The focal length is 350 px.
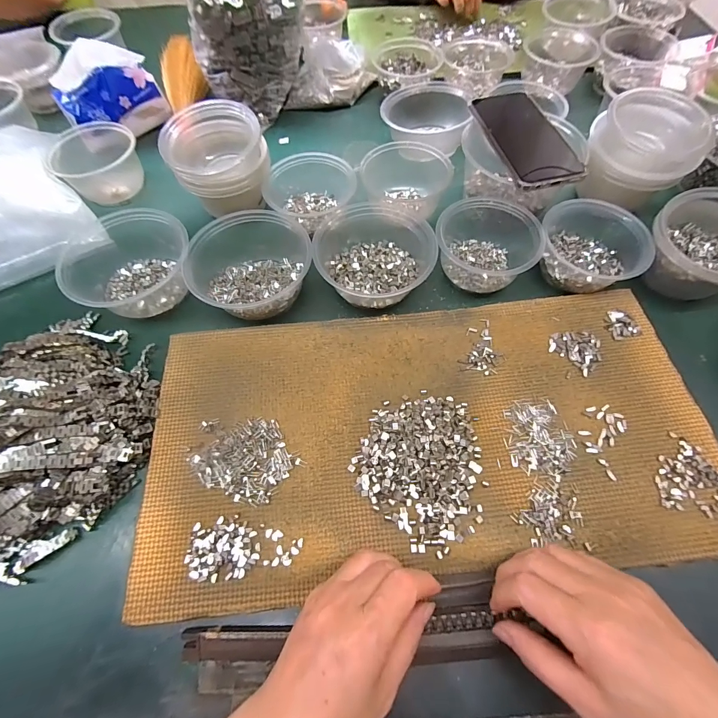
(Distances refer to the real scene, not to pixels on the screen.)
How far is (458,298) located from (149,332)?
367 millimetres

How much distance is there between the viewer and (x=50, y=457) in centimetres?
29.3

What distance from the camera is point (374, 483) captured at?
311mm

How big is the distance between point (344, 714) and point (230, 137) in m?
0.56

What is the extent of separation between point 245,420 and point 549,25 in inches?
31.69

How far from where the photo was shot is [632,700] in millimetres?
182

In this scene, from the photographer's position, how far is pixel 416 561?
284 millimetres

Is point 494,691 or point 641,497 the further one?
point 641,497

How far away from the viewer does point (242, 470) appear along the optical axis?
317 mm

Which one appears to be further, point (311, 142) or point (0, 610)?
point (311, 142)

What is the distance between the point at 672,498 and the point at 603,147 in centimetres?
38.9

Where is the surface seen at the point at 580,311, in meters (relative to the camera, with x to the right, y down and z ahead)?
(0.252, -0.054, 0.396)

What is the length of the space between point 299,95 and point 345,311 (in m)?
0.43

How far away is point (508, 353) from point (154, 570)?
15.05 inches

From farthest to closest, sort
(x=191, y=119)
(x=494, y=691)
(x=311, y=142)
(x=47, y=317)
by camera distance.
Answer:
(x=311, y=142)
(x=47, y=317)
(x=191, y=119)
(x=494, y=691)

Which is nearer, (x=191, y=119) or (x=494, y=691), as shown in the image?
(x=494, y=691)

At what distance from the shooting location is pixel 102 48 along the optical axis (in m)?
0.48

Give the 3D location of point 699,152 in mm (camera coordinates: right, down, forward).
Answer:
(375, -228, 386)

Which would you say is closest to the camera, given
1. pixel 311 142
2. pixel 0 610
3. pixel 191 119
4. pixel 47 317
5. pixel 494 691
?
pixel 494 691

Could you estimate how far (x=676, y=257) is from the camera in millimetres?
366

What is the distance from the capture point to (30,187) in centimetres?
45.5

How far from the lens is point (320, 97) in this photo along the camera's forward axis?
0.58 m

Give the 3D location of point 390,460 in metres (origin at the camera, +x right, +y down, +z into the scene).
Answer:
(0.028, 0.090, 0.312)
